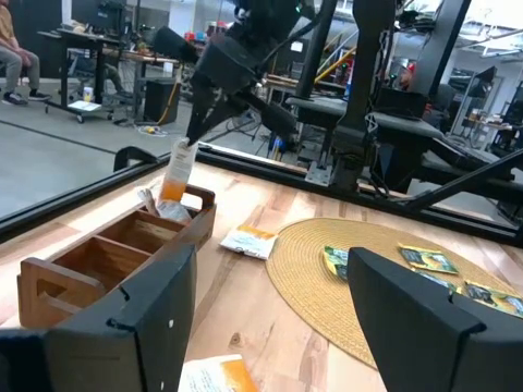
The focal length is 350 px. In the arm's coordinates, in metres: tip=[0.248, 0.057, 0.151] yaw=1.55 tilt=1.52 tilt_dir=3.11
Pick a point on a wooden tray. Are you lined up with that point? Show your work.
Wooden tray: pixel (63, 282)
Going straight down, the gripper lands: below the image
Gap right in the image ≈ -0.137 m
Gap up in the image ≈ 0.145 m
Image right, in the arm's axes = (cos(yaw), sin(yaw)) = (cos(1.55), sin(1.55)) = (0.021, 1.000)
Image up, in the arm's axes = (-sin(yaw), cos(yaw)) = (-1.000, 0.021)
Move = gap right × image right + gap up × image up = -0.137 × (0.021, 1.000) + 0.145 × (-1.000, 0.021) = (-0.148, -0.134) m
Target = tip + move = (0.248, 0.057) + (-0.148, -0.134) = (0.100, -0.077) m
Distance to move = √((-0.148)² + (-0.134)²) = 0.200 m
Lined up (within 0.02 m)? 0.200 ≥ 0.02, so no
